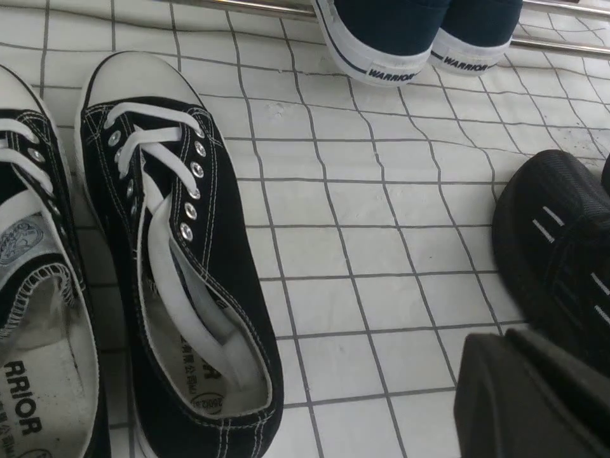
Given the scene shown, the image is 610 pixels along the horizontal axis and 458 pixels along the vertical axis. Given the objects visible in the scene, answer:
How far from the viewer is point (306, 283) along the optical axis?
0.385 metres

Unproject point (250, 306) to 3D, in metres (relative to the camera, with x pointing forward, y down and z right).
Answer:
(0.285, 0.039, -0.027)

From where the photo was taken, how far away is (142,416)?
0.873 feet

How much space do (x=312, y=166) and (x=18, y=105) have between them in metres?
0.215

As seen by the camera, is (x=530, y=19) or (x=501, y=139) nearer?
(x=501, y=139)

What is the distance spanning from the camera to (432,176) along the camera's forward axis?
48.3 centimetres

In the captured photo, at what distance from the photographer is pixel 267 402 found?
0.811ft

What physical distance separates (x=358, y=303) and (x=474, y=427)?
282 millimetres

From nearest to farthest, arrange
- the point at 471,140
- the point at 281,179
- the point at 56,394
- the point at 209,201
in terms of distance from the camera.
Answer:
the point at 56,394 < the point at 209,201 < the point at 281,179 < the point at 471,140

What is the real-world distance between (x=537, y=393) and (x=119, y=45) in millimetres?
451

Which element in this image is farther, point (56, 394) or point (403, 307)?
point (403, 307)

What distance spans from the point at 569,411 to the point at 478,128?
482 millimetres

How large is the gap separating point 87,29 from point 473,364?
0.454m

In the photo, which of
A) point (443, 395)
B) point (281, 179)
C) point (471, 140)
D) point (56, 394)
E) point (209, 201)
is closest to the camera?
point (56, 394)

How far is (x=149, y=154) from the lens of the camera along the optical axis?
1.013 ft

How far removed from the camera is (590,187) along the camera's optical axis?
17.00 inches

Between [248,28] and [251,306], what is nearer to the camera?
[251,306]

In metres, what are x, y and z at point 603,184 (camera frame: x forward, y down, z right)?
(0.476, -0.035, 0.240)

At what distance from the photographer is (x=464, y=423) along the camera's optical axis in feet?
0.367

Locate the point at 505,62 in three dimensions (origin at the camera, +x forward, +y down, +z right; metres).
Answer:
(0.630, -0.178, 0.214)

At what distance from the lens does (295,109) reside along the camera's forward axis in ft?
1.587

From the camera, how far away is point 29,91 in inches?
13.44

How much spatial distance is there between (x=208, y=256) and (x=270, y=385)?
0.073 meters
